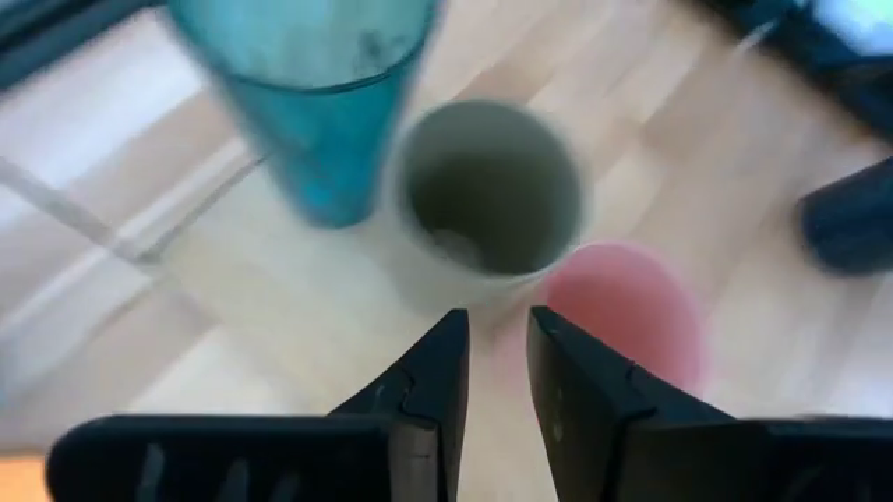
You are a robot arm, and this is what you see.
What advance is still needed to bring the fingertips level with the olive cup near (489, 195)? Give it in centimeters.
About 13.6 cm.
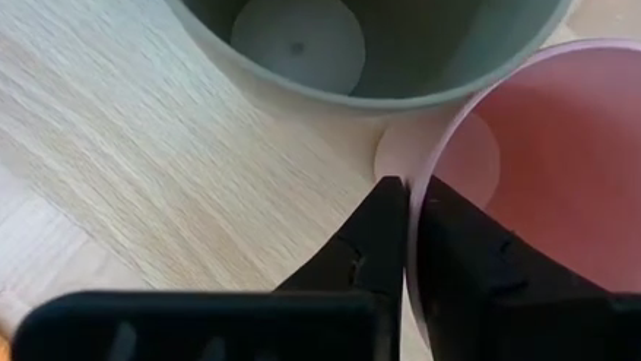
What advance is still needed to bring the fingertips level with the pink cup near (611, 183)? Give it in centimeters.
About 2.3 cm.
